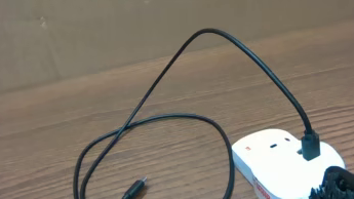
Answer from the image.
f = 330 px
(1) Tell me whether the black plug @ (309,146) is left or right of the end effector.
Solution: Right
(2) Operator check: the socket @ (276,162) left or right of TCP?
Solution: Right
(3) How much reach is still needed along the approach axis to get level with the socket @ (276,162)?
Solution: 0.143 m
